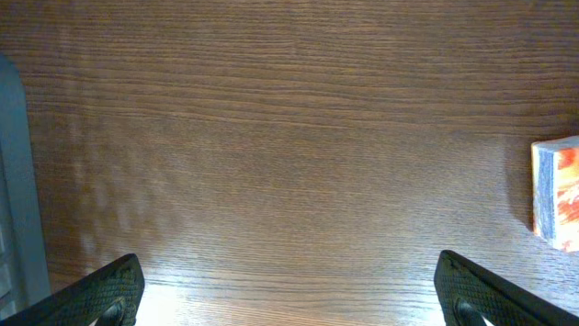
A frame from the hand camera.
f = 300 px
Query: I want to know how far the point at 333,239 is from the camera. (Unit: mm) Answer in JSON.
Result: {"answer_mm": 255}
Query: I want to know how far the point at 291,247 is from the camera. (Unit: mm) Answer in JSON.
Result: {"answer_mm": 262}
Query: I want to know how far the point at 483,264 is from the camera. (Unit: mm) Answer in JSON.
Result: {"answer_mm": 243}
